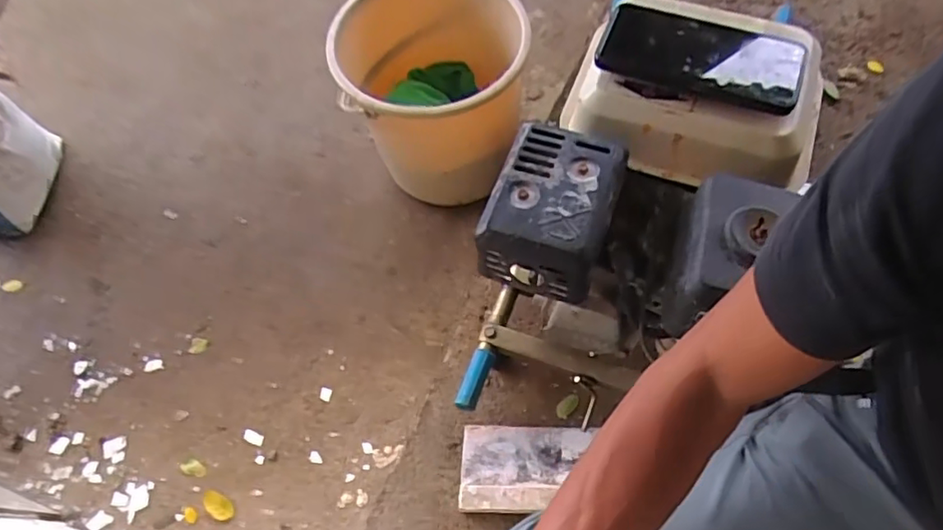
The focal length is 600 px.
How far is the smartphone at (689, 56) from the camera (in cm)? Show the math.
Opposite edges: (601, 36), (800, 88)
True size across the line of sight ≈ 18.3 cm
Size in the image = √((800 − 601)² + (88 − 36)²) = 206 px
Distance from the camera = focal length × true size ÷ size in the image = 600 × 18.3 ÷ 206 = 53.3 cm
